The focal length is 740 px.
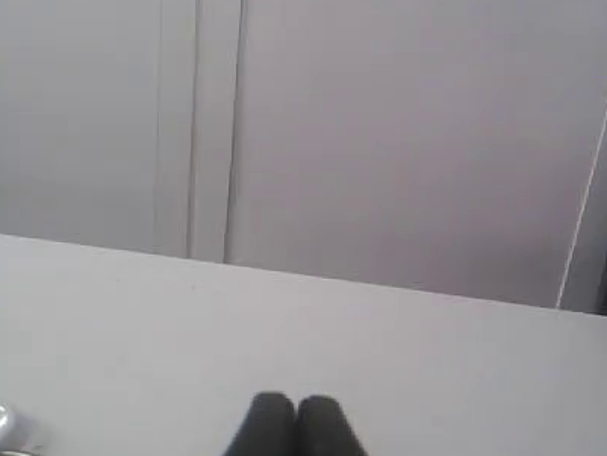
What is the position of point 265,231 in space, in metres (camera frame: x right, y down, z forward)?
(-0.055, 0.004, 1.087)

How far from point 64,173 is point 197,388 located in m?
0.617

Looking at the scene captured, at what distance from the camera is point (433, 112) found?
3.312ft

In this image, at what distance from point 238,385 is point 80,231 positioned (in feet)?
2.033

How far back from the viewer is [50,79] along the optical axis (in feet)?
3.407

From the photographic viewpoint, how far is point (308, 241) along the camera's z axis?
108.6 cm

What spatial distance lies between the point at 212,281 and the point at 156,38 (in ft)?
1.344

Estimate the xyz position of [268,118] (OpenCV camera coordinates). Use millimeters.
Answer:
(-48, -150, 1029)

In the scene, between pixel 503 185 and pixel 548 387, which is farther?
pixel 503 185

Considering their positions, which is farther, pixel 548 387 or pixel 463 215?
pixel 463 215

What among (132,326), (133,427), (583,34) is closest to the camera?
(133,427)

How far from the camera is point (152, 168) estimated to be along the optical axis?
1.076 metres

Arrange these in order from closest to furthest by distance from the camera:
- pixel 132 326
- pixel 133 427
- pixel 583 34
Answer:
pixel 133 427 < pixel 132 326 < pixel 583 34

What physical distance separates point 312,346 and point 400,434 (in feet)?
0.449

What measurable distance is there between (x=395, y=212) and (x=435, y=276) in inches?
4.53

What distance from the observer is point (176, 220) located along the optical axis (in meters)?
1.103

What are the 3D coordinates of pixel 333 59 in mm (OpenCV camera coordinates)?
(40, -222, 996)

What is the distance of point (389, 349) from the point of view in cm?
65.2

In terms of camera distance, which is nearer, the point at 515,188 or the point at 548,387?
the point at 548,387

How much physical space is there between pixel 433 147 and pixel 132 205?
442 mm

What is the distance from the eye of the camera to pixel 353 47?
38.90 inches

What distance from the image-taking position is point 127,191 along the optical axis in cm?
109.0

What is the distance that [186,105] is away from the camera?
40.98 inches
